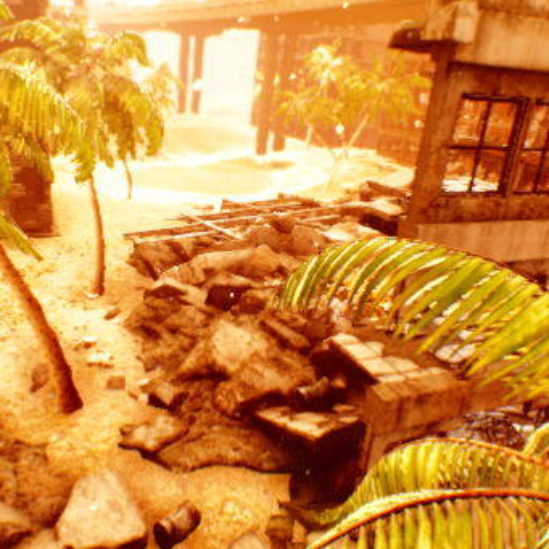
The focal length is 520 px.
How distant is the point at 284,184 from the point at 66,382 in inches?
1924

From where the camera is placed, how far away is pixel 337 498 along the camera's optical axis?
11.8 meters

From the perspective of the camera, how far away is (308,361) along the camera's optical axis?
606 inches

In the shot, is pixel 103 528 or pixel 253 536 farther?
pixel 253 536

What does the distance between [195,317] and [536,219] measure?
449 inches

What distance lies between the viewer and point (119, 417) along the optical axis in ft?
43.8

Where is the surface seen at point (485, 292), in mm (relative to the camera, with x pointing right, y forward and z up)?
(1171, 3085, -83)

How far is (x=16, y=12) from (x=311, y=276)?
3614cm

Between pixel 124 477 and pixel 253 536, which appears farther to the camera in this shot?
pixel 124 477

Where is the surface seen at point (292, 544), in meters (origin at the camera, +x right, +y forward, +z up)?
(0.27, 10.92, -5.38)

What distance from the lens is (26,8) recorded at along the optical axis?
98.6 feet

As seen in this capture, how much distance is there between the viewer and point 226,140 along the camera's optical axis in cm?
7801

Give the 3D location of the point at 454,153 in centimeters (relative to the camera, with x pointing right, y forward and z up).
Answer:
(896, 2685, 624)

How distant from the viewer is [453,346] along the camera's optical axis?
439 inches

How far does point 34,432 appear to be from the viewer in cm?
1275

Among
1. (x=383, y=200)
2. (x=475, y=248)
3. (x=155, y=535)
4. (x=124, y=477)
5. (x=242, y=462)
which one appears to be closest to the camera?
(x=475, y=248)

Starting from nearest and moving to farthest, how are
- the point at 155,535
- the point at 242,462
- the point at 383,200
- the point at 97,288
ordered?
the point at 383,200 < the point at 155,535 < the point at 242,462 < the point at 97,288

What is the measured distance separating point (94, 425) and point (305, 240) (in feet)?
50.1

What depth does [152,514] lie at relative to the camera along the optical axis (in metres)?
10.9

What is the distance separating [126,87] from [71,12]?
5531 centimetres

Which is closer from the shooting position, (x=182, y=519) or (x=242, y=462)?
(x=182, y=519)

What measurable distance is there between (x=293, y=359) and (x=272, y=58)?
59.4 metres

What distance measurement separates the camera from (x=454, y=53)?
22.9ft
